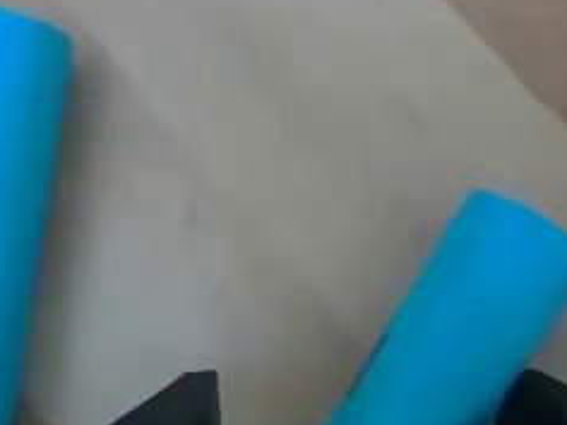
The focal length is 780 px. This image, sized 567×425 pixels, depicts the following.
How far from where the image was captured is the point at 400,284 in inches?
4.24

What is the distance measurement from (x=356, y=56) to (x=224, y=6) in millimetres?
21

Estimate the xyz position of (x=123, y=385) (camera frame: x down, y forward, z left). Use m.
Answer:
(0.025, 0.111, 0.023)

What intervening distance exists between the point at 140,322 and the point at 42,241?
1.8 centimetres

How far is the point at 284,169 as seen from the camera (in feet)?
0.368

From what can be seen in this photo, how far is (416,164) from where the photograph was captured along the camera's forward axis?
0.360 feet

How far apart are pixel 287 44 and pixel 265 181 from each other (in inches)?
0.79

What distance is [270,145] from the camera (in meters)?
0.113

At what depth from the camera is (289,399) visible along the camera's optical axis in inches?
4.24

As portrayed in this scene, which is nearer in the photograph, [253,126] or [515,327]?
[515,327]

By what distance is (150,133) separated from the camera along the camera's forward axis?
11.6cm

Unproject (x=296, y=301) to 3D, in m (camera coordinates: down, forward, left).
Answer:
(0.013, 0.109, -0.002)

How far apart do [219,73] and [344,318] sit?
40 millimetres

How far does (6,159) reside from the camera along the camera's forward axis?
104mm

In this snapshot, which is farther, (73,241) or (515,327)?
(73,241)

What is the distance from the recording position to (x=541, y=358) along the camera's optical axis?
4.09 inches

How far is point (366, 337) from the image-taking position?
0.352 ft

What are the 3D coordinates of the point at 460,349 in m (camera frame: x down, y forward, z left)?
(0.016, 0.091, -0.021)

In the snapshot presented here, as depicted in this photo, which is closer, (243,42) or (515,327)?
(515,327)

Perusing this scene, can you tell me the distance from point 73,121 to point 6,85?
1.4 centimetres
